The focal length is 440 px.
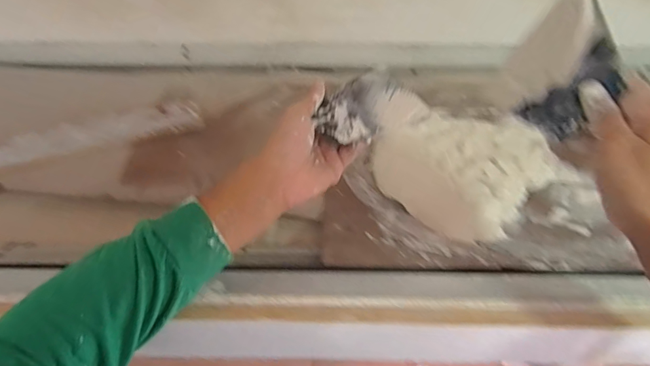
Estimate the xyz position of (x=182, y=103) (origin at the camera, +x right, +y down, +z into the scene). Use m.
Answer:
(-0.203, -0.113, 0.622)

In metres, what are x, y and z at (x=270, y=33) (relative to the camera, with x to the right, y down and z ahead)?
(-0.093, -0.254, 0.740)

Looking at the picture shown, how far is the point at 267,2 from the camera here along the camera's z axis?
28.18 inches

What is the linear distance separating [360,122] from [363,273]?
6.08 inches

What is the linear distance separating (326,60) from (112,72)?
39.0 centimetres

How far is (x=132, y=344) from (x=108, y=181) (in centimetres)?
28.0

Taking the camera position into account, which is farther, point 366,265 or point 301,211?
point 301,211

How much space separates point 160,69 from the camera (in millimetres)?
784

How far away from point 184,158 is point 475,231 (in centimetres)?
39.0

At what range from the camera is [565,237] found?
0.50 meters

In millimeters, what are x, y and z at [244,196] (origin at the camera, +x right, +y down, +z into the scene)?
(-72, 12, 391)

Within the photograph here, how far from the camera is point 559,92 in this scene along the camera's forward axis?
0.39 meters

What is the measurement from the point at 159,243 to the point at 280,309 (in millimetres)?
130

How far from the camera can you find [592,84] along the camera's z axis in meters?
0.36

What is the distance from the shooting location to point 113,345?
34.6 cm

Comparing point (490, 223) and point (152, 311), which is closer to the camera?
point (152, 311)

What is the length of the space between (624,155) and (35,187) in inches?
25.39

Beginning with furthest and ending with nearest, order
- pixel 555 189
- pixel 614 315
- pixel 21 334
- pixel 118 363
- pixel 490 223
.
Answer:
pixel 555 189 > pixel 490 223 > pixel 614 315 > pixel 118 363 > pixel 21 334

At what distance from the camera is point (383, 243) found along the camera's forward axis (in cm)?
49.2

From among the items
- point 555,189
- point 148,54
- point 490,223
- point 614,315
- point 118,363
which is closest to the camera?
point 118,363

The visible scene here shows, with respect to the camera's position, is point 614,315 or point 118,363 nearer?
point 118,363

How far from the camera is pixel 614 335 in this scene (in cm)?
40.8

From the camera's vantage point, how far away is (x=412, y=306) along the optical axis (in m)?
0.41
